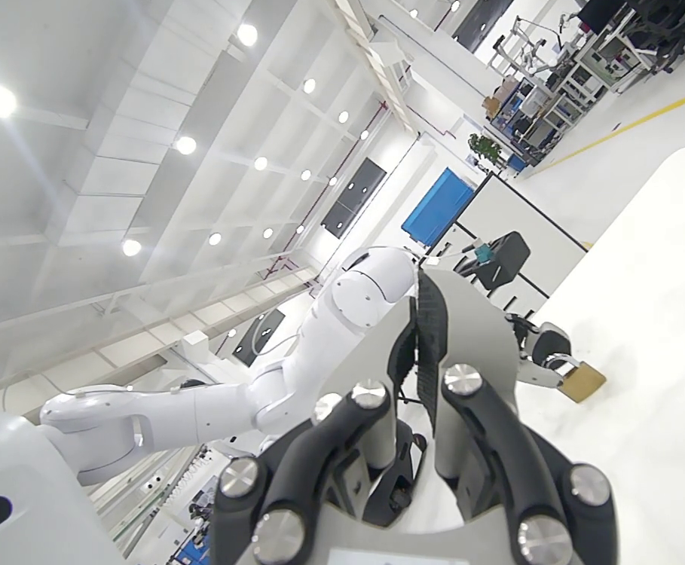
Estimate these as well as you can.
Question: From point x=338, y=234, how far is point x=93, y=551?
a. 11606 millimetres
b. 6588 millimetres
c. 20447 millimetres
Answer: b

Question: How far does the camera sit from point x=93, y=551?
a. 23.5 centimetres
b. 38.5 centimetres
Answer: b

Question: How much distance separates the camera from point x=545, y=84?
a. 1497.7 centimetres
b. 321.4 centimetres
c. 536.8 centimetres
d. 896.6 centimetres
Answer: c

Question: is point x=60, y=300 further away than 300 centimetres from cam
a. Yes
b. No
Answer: a

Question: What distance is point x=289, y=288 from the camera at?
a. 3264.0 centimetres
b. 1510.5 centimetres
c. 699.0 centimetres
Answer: c

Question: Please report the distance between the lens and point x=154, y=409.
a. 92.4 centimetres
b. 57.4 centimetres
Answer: b

